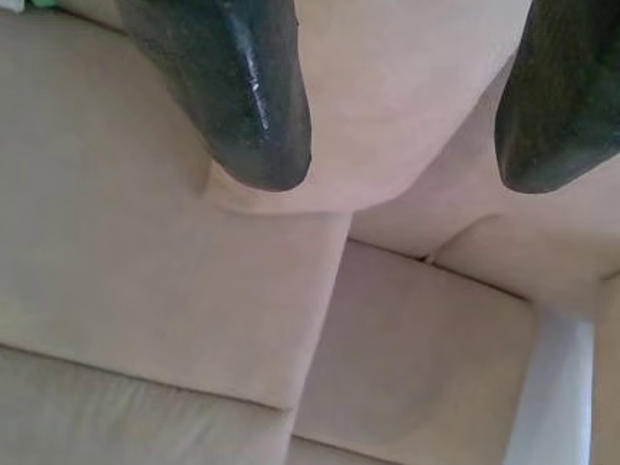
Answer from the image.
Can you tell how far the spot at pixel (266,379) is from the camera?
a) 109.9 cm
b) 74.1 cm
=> b)
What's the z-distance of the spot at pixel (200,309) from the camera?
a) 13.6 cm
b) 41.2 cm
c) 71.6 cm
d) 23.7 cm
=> c)
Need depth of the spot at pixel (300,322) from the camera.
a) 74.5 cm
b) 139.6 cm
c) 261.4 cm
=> a)
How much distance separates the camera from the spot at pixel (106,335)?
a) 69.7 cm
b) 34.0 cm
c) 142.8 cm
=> a)
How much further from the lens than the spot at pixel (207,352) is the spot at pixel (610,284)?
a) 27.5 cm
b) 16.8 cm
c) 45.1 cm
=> a)
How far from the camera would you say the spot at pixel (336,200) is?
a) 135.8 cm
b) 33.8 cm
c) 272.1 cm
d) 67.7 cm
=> d)
